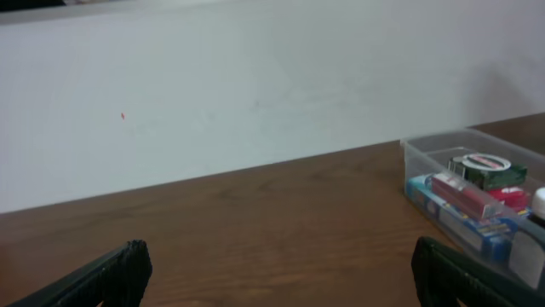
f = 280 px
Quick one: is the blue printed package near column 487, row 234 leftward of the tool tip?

No

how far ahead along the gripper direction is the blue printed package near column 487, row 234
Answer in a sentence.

The forward distance from the fingertips along the gripper's pointing direction to the blue printed package near column 487, row 234 is 18.4cm.

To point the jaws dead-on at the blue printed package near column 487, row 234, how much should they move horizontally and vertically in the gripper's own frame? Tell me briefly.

Go 25.8cm to the right and 15.9cm down.

